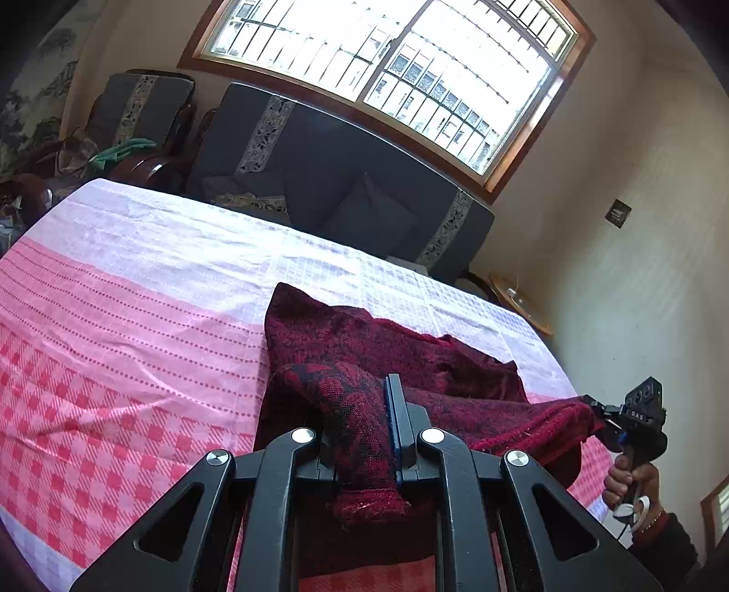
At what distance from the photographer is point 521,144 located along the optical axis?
4.527ft

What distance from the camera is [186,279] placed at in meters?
0.302

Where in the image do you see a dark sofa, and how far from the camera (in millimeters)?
[342,160], 1154 millimeters

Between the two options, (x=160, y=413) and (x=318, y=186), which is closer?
(x=160, y=413)

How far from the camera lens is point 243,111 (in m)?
0.932

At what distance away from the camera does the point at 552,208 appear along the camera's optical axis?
1.689 meters

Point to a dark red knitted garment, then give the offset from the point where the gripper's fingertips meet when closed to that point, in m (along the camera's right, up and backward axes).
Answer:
(365, 337), offset (0.000, -0.002, -0.227)

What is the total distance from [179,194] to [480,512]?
1364mm

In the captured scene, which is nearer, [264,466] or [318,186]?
[264,466]

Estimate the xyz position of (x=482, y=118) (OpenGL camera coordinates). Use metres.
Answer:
(0.779, 1.274, -1.442)

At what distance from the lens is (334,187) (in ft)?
3.976

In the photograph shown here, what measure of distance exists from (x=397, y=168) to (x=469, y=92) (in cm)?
89.5

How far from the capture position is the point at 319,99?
1.092 m

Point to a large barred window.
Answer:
[387, 59]

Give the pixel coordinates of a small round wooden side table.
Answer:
[520, 301]

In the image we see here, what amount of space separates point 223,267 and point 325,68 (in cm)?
151.0

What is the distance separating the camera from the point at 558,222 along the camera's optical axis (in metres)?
1.774

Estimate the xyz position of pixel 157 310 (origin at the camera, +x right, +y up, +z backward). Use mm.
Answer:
(-230, -2, -249)

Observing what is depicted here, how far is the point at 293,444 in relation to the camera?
0.079 meters

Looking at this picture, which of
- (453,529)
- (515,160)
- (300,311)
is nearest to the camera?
(453,529)

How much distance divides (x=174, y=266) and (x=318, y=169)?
1.029m
